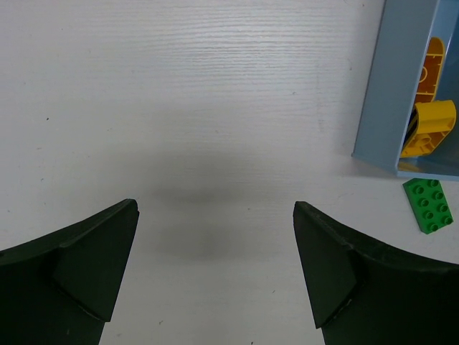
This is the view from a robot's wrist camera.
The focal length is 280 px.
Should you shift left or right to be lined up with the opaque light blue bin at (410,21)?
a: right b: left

a

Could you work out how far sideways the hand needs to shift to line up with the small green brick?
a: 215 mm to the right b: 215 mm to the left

a

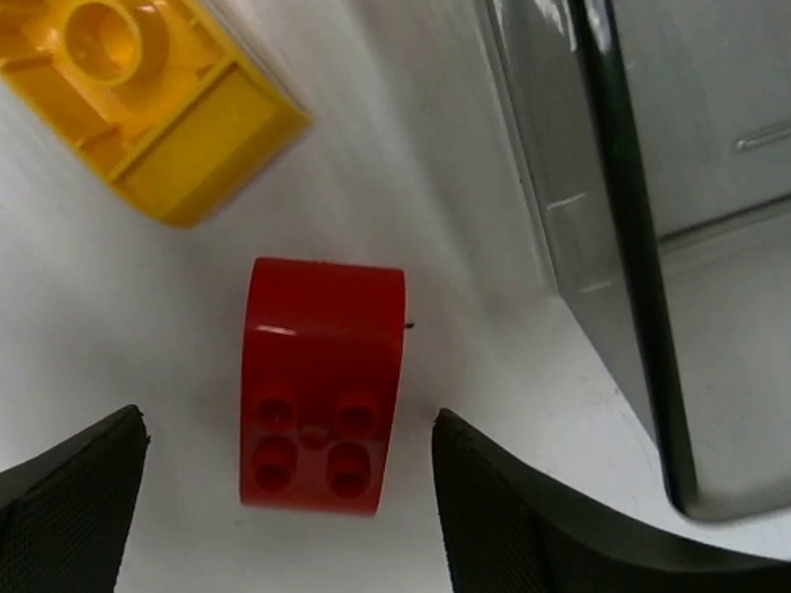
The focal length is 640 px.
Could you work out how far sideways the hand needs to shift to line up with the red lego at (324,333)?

9 mm to the right

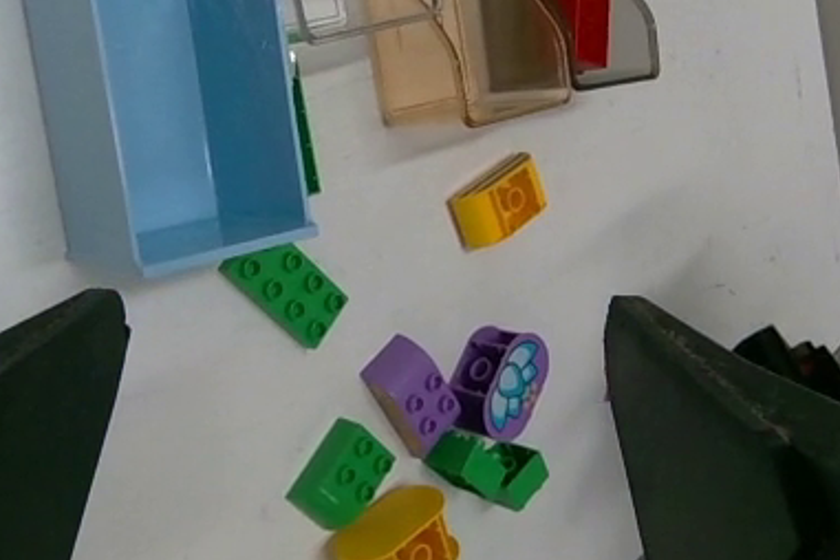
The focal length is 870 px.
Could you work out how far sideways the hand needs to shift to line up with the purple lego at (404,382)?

11 mm to the right

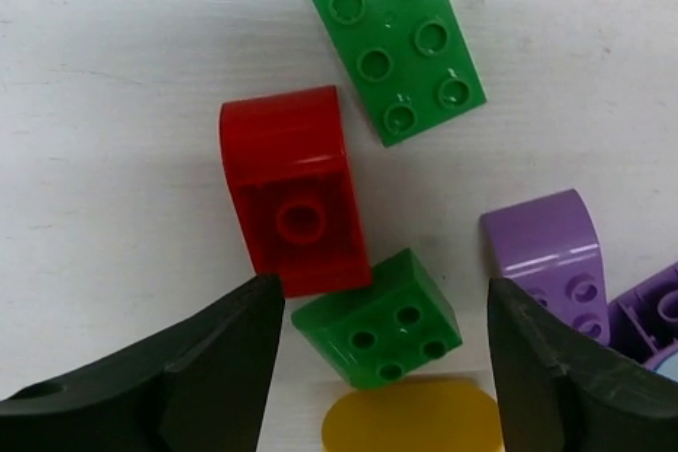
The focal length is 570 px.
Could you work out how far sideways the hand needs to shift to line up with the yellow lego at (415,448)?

10 mm to the right

